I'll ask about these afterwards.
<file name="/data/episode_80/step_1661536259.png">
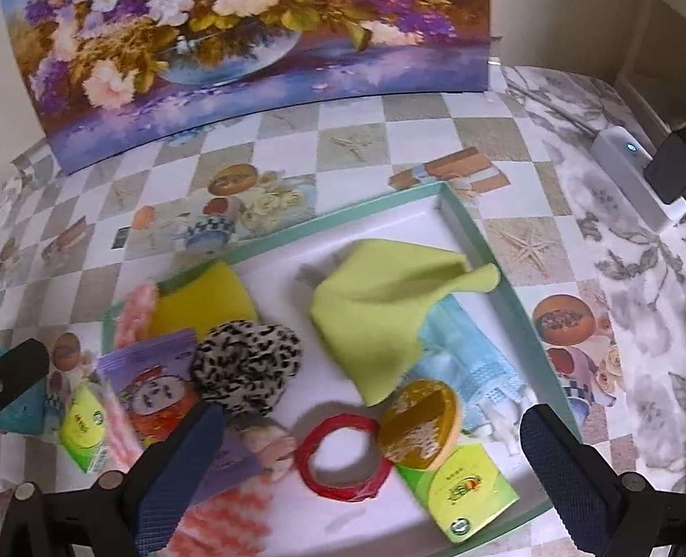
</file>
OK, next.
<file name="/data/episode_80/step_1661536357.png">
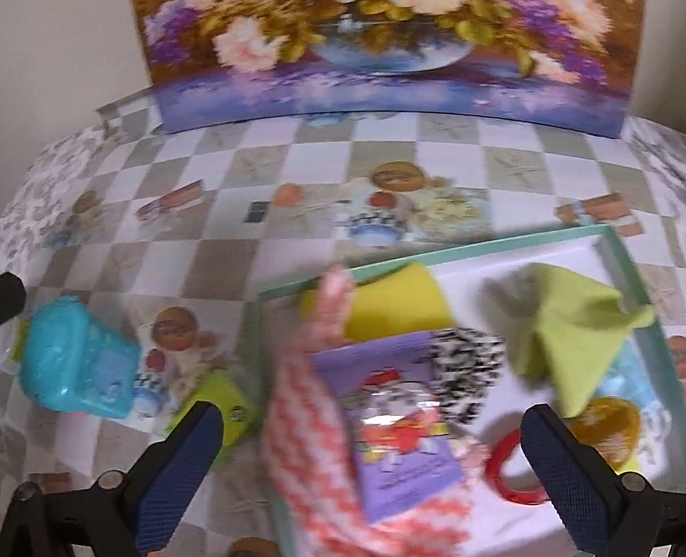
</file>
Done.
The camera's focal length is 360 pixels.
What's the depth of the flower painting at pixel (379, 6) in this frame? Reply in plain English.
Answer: Seen from the camera, the flower painting at pixel (379, 6) lies at a depth of 11.1 inches.
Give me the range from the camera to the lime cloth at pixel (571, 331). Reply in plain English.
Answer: The distance between the lens and the lime cloth at pixel (571, 331) is 6.9 inches.
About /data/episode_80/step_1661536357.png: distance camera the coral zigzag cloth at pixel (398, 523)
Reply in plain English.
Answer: The coral zigzag cloth at pixel (398, 523) appears at a camera distance of 6.5 inches.
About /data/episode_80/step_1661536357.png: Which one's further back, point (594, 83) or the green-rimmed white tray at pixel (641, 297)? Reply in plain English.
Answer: Between point (594, 83) and the green-rimmed white tray at pixel (641, 297), the greater distance from the camera belongs to point (594, 83).
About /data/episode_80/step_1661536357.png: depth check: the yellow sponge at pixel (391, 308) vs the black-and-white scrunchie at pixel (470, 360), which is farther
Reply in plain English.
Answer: From the camera's viewpoint, the farther of the yellow sponge at pixel (391, 308) and the black-and-white scrunchie at pixel (470, 360) is the yellow sponge.
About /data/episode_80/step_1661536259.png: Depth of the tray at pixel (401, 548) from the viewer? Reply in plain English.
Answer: In camera coordinates, the tray at pixel (401, 548) has a depth of 6.6 inches.
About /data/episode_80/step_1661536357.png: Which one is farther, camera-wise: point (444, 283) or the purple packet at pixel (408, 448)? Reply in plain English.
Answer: Of point (444, 283) and the purple packet at pixel (408, 448), the one with the larger depth is point (444, 283).
